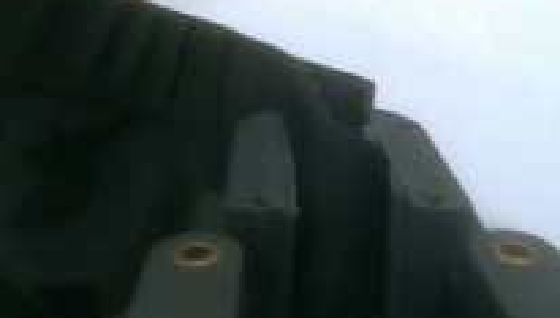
The picture puts the spot at x=137, y=167 at a depth of 12.6 centimetres.
The picture puts the spot at x=55, y=110 at a depth of 11.8 centimetres.
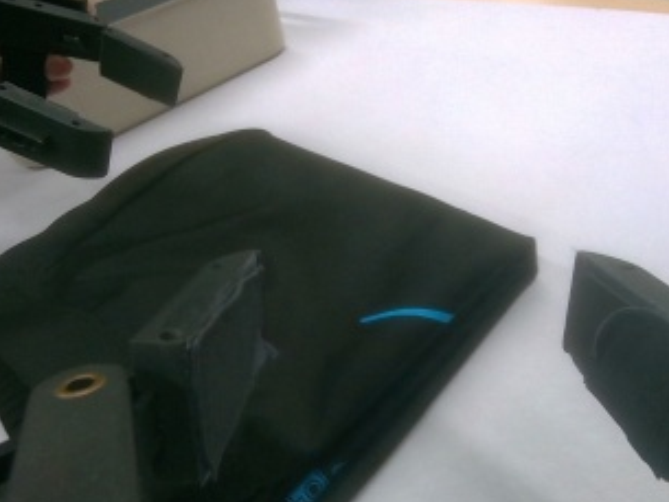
The picture puts the spot at x=189, y=393 at a depth of 7.3 centimetres.
The picture puts the spot at x=36, y=38 at a depth of 23.1 centimetres.
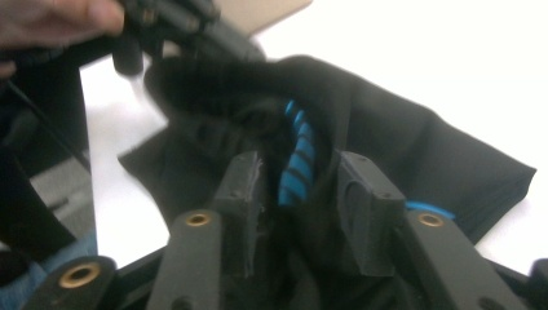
The picture puts the spot at x=204, y=13 at a depth of 18.1 centimetres.
The picture puts the spot at x=296, y=296 at a depth of 10.9 centimetres.
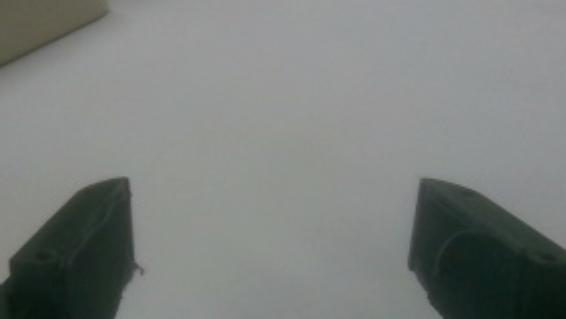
The picture puts the spot at x=396, y=155 at a depth of 23.2 centimetres.
The picture puts the spot at x=344, y=245 at a depth of 18.8 centimetres.
